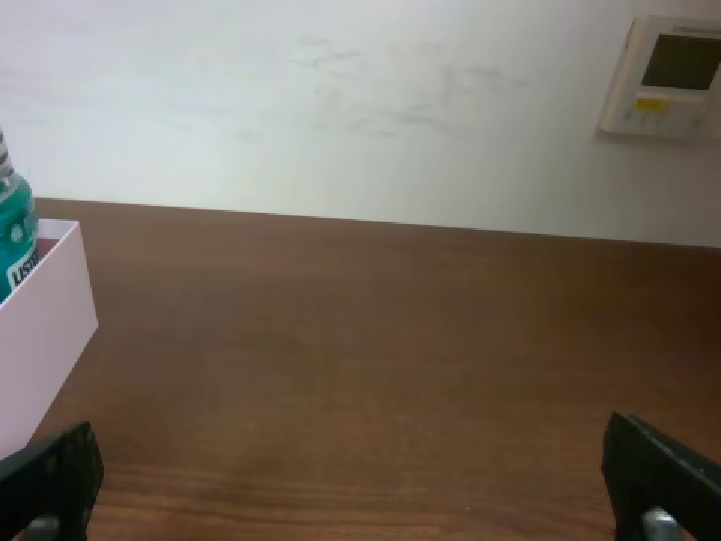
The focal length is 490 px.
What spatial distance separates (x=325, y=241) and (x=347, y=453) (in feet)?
0.998

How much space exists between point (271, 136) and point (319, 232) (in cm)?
12.7

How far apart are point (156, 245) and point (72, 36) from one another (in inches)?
9.55

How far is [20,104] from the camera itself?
53.2 cm

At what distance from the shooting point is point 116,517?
248 mm

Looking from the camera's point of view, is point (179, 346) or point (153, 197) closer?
point (179, 346)

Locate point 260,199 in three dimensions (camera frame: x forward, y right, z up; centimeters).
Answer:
(61.2, -12.7, 9.0)

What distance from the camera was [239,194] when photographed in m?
0.606

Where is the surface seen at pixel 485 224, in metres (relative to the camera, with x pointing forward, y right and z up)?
(0.651, 0.164, 0.060)

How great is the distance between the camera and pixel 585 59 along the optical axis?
21.91 inches

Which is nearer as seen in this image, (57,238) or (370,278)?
(57,238)

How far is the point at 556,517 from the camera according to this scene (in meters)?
0.285

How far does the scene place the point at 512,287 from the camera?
1.726 ft

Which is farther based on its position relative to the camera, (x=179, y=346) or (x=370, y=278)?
(x=370, y=278)

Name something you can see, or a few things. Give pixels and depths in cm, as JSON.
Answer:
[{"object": "wall panel", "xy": [694, 78], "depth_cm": 56.6}]

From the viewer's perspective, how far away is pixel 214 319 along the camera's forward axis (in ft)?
1.346

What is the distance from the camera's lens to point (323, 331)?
41.6 cm

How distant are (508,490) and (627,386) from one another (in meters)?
0.166
